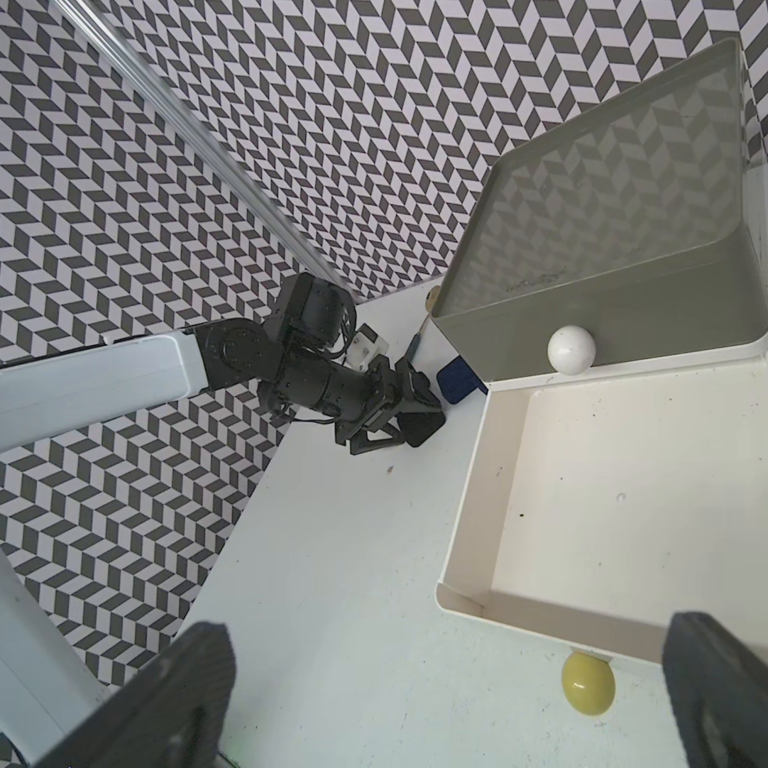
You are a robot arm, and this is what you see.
What's the planar correction from the current tool axis to the yellowish ball knob at pixel (578,671)?

0.079 m to the right and 0.165 m down, roughly.

Would the hand remain short of the yellowish ball knob at pixel (578,671) following a 0.04 m forward move along its axis?

yes

